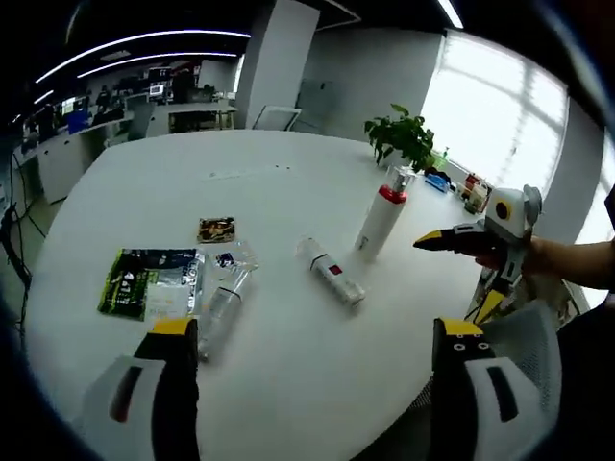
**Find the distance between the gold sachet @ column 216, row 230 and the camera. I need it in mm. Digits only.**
312

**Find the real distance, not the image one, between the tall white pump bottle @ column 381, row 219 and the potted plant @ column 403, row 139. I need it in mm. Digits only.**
709

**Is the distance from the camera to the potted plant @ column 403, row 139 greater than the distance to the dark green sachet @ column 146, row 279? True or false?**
True.

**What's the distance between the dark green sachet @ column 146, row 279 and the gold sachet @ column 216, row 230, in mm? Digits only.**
144

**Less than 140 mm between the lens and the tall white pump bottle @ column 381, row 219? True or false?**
False.

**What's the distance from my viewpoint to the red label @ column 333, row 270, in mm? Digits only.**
266

